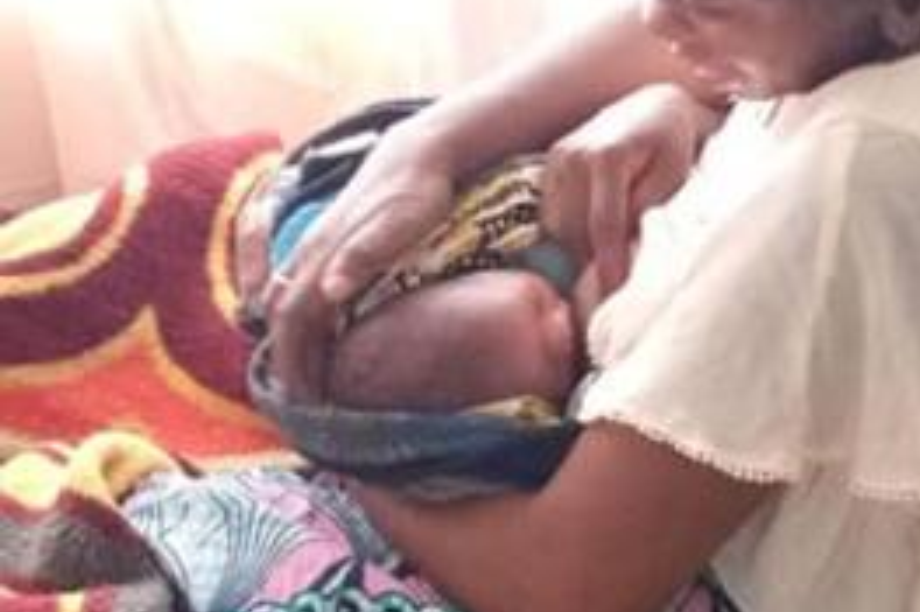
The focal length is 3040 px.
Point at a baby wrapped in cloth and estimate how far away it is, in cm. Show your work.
Pixel: (435, 333)
Edge pixels: (365, 110), (487, 491)
Size in the image = sqrt((487 - 365)^2 + (491 - 110)^2) = 400 px
Real size: about 26.0 cm
Depth = focal length * real size / size in the image = 3040 * 26.0 / 400 = 197.6 cm
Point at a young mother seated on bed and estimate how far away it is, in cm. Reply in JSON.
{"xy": [760, 333], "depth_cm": 176.5}
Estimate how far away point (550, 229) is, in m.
2.089
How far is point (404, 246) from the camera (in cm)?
205.8
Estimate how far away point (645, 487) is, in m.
1.788
